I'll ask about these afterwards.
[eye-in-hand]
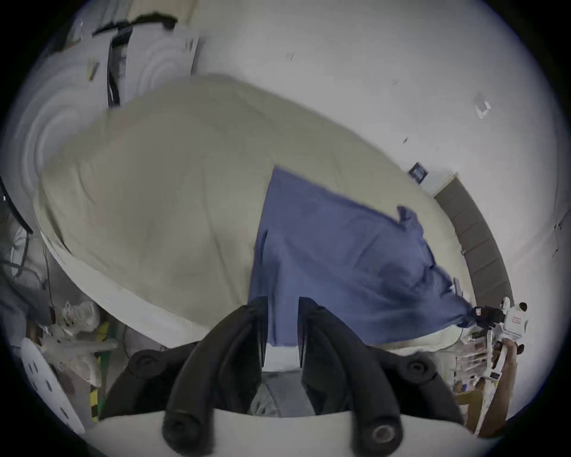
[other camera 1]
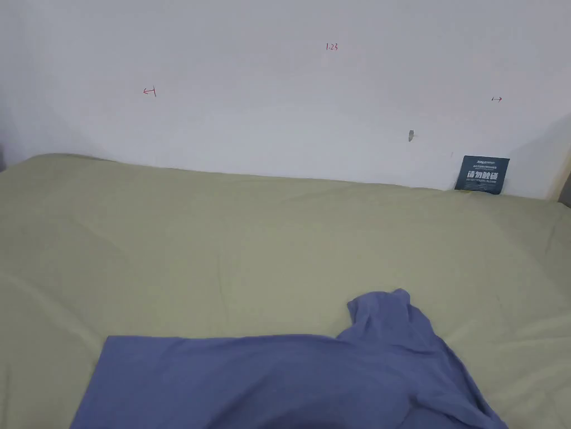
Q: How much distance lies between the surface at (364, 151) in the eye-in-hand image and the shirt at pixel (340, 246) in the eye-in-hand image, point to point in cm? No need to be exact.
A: 69 centimetres
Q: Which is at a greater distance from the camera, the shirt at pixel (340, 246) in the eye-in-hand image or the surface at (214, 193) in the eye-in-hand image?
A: the shirt at pixel (340, 246) in the eye-in-hand image
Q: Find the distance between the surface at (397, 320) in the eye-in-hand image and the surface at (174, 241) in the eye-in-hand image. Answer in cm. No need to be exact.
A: 46 centimetres
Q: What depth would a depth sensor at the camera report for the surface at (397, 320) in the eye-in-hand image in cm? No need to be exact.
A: 29 centimetres
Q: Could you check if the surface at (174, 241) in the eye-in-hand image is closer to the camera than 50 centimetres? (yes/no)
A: yes
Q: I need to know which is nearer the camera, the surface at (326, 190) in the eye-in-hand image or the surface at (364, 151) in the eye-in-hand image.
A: the surface at (326, 190) in the eye-in-hand image
